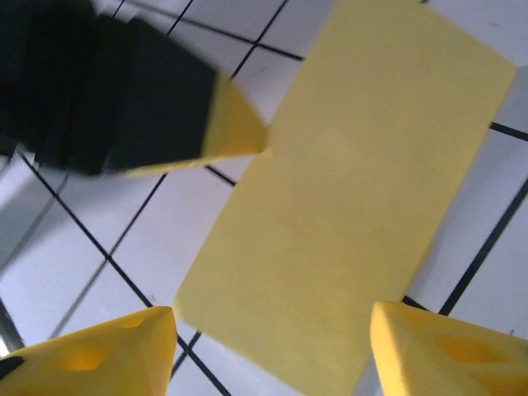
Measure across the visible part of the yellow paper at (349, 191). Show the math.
True size ~ 9.3 cm
Opposite edges: (270, 148), (432, 236)
Size in the image = sqrt((432 - 270)**2 + (236 - 148)**2) = 184 px
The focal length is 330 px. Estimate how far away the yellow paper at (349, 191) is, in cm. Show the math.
Depth = focal length * true size / size in the image = 330 * 9.3 / 184 = 16.7 cm
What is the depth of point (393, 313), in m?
0.080
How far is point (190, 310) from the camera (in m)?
0.161
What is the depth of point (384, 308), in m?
0.084
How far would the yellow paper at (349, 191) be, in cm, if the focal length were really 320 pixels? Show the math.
Depth = focal length * true size / size in the image = 320 * 9.3 / 184 = 16.2 cm
